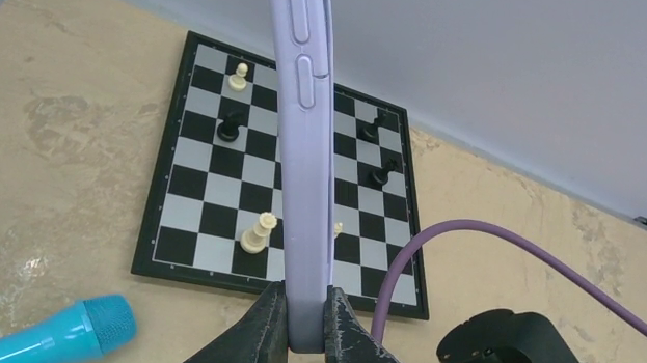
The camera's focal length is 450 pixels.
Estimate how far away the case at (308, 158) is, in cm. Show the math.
Actual size ≈ 1.3 cm
Opposite edges: (281, 160), (333, 157)
Size in the image = √((333 − 281)² + (160 − 157)²) = 52 px
Distance from the camera = focal length × actual size / size in the image = 450 × 1.3 / 52 = 11.2 cm
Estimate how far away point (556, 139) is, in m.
0.718
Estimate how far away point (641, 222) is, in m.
0.894
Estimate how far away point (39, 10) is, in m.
0.482
